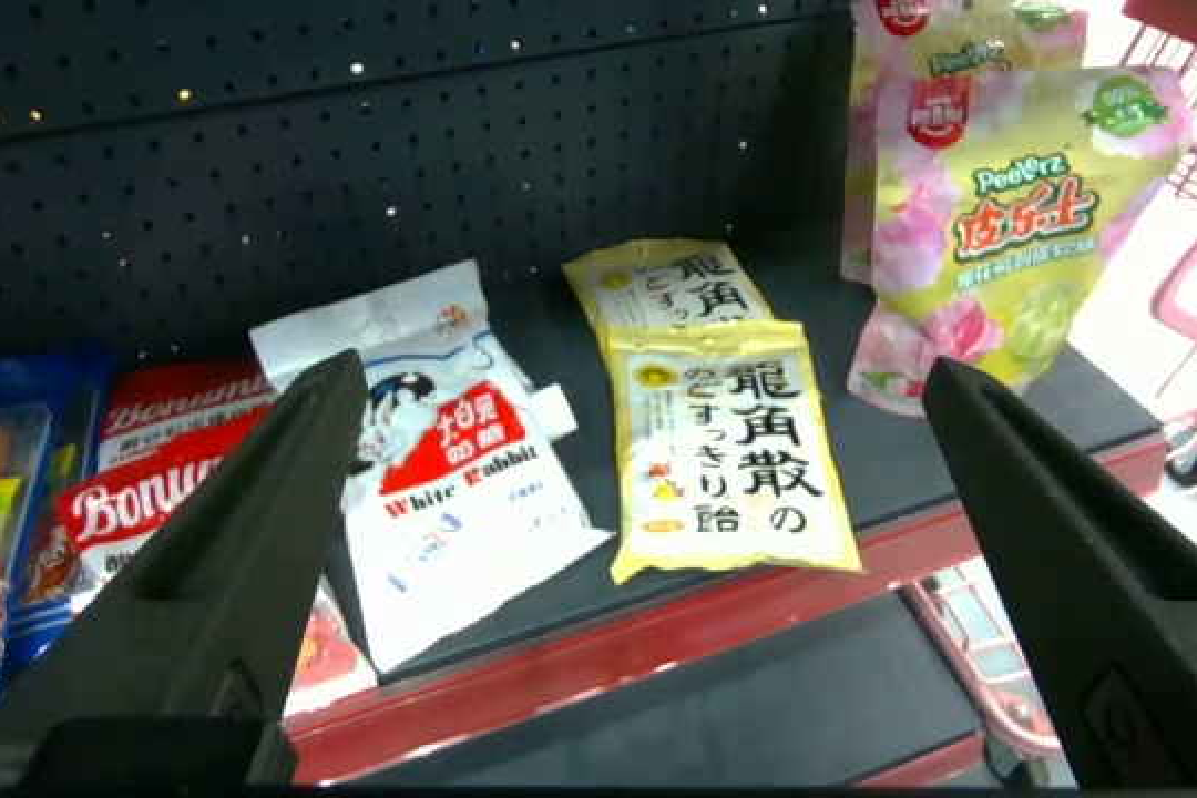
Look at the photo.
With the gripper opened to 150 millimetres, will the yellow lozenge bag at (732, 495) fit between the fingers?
yes
